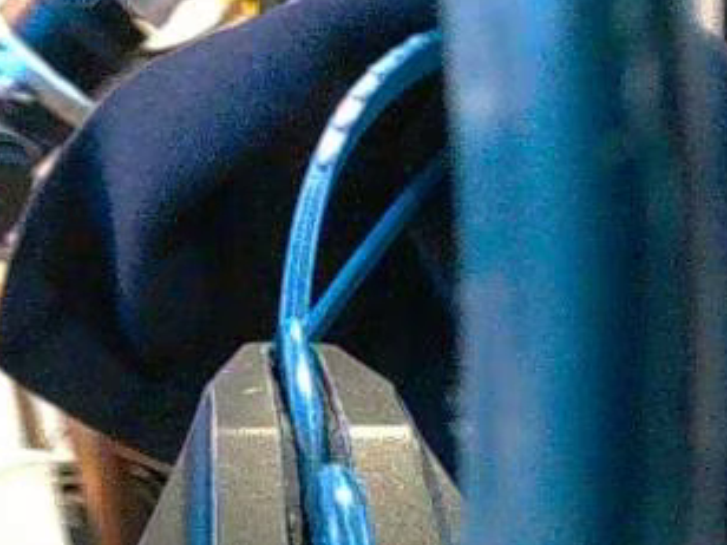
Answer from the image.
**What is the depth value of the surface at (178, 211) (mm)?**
Around 121 millimetres

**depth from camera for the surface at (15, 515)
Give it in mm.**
Around 796 millimetres

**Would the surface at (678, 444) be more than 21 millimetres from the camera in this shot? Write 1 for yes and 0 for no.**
1

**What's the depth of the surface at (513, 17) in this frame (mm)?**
Around 34 millimetres

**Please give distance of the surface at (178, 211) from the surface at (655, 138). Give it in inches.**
Around 3.8 inches

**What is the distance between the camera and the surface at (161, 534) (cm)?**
Around 6.9 centimetres

